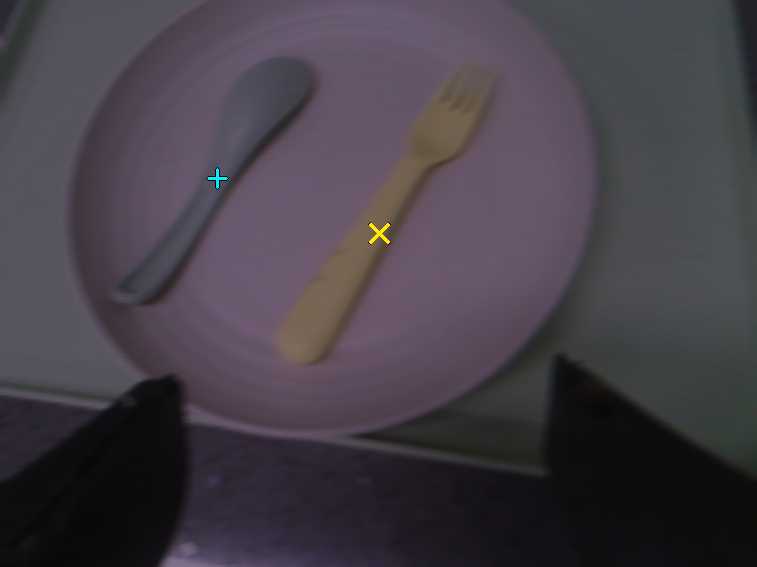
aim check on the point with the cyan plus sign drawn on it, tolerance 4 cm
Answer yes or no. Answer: No
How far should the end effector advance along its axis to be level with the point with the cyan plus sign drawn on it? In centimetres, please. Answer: 18.4 cm
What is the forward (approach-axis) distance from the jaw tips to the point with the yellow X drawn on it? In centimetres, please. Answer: 15.3 cm
